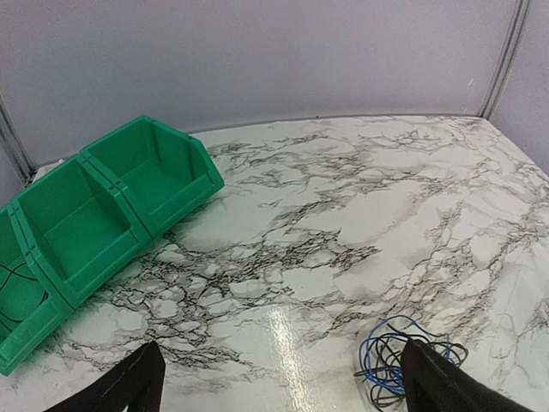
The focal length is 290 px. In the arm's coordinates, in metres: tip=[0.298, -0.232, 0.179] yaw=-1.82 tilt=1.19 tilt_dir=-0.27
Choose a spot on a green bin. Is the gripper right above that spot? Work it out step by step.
Green bin: pixel (163, 169)
Spot straight below the gripper: (274, 405)
Offset right in the image: about -0.178 m
Offset up in the image: about 0.319 m
Image right, in the arm's axes = (cos(yaw), sin(yaw)) = (cos(-1.82), sin(-1.82)) = (-0.247, -0.969)
Image up, in the arm's axes = (-sin(yaw), cos(yaw)) = (0.969, -0.247)
Move = offset right * image right + offset up * image up = -0.178 * (-0.247, -0.969) + 0.319 * (0.969, -0.247) = (0.353, 0.094) m
Goal = tip + move = (0.298, -0.232) + (0.353, 0.094) = (0.651, -0.138) m
Length of the move = sqrt(0.353^2 + 0.094^2) = 0.365 m
Lined up (within 0.02 m)? 0.365 >= 0.02, so no
